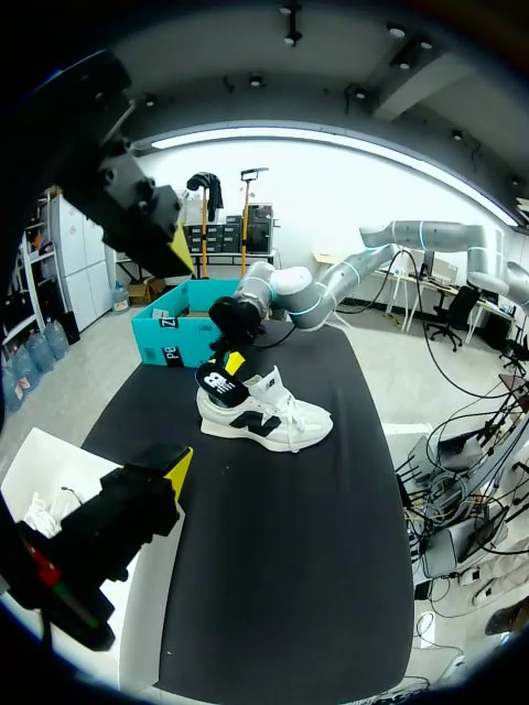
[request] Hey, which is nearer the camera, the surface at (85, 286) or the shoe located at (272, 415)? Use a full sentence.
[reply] Between the surface at (85, 286) and the shoe located at (272, 415), the lens is nearest to the shoe located at (272, 415).
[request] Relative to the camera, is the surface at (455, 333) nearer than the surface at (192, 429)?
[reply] no
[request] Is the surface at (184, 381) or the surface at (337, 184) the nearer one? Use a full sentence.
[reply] Of the surface at (184, 381) and the surface at (337, 184), the shallower in depth is the surface at (184, 381).
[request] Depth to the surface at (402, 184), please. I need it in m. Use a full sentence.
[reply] The estimated depth of the surface at (402, 184) from the camera is 2.25 meters.
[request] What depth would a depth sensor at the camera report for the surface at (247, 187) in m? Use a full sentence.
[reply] The distance from the camera to the surface at (247, 187) is 2.03 meters.
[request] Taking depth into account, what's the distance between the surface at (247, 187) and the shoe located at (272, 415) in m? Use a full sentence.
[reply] The distance from the surface at (247, 187) to the shoe located at (272, 415) is 2.55 meters.
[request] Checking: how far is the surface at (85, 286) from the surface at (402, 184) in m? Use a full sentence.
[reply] The distance from the surface at (85, 286) to the surface at (402, 184) is 4.62 meters.
